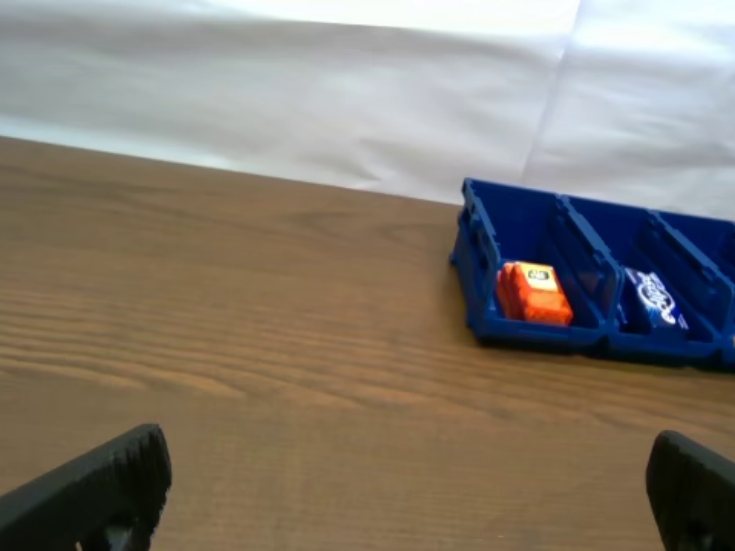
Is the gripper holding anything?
No, it's empty.
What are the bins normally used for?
They are normally used for storing and sorting small items.
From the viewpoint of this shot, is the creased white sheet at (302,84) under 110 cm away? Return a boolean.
true
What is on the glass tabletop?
The tabletop looks like wood, not glass, and it has a row of bins with small packs in them.
